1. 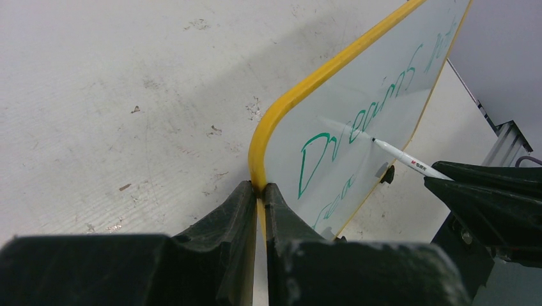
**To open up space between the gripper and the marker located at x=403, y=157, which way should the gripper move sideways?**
Left.

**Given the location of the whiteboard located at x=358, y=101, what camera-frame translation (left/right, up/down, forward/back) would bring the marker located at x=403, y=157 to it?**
Left: 2.7 inches, up: 1.5 inches, back: 2.9 inches.

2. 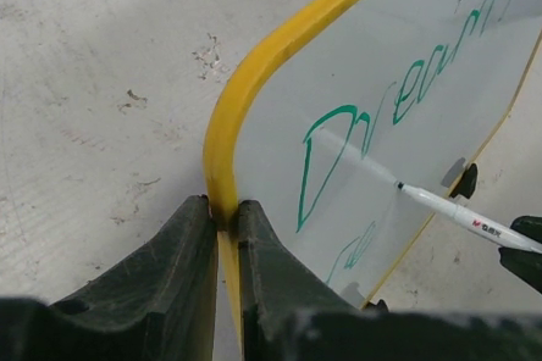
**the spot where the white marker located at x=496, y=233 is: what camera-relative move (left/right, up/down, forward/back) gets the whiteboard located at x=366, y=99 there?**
Right: 3.4 inches, down: 2.4 inches, forward: 3.4 inches.

